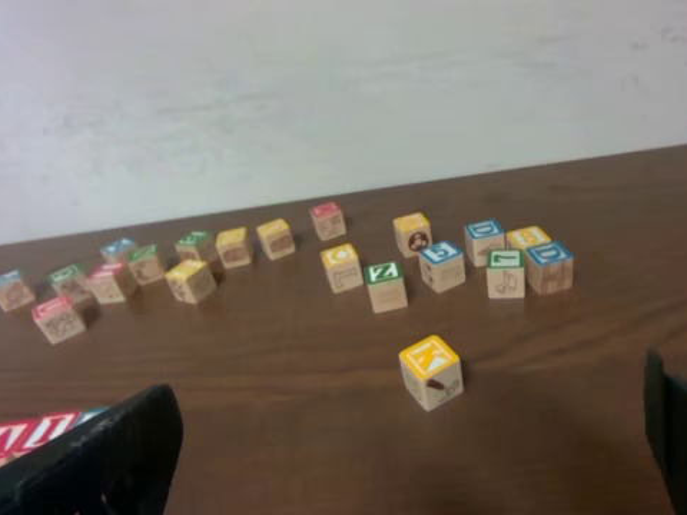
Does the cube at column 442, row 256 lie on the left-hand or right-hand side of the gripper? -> right
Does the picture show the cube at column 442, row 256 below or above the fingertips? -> above
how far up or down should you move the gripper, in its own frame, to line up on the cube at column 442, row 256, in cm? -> 9.5 cm down
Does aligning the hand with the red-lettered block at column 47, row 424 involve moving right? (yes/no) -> no
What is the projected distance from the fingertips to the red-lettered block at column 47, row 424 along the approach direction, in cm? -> about 15.3 cm
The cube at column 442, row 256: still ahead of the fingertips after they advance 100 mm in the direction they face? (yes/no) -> yes
